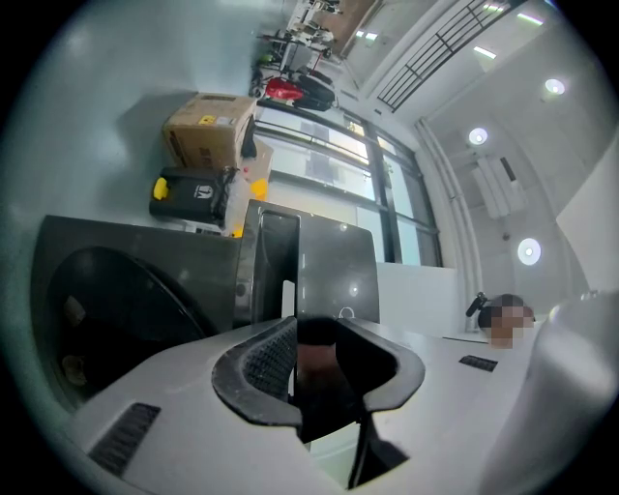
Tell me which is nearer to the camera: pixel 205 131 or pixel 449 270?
pixel 205 131

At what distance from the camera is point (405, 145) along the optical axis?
3622 millimetres

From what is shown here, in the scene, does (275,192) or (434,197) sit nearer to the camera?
(275,192)

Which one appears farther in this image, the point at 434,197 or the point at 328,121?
the point at 434,197

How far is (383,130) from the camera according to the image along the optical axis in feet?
10.613

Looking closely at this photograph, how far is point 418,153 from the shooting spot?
3.659 meters

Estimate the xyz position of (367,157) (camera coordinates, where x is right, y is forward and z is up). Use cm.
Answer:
(104.2, 255.3, 172.8)

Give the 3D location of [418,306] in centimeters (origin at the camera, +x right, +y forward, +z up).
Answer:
(144.8, 170.5, -86.6)

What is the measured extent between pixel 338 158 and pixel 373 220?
118.3 cm

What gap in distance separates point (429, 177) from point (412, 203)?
4.947ft

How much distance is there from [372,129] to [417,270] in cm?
342.9

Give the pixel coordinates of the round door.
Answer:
[116, 309]

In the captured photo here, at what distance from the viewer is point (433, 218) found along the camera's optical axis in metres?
3.251

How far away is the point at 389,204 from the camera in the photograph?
2.294m

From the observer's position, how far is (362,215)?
214.2 centimetres

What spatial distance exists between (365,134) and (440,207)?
2.664m

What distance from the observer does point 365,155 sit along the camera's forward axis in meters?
2.563

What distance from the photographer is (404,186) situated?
300.5 cm
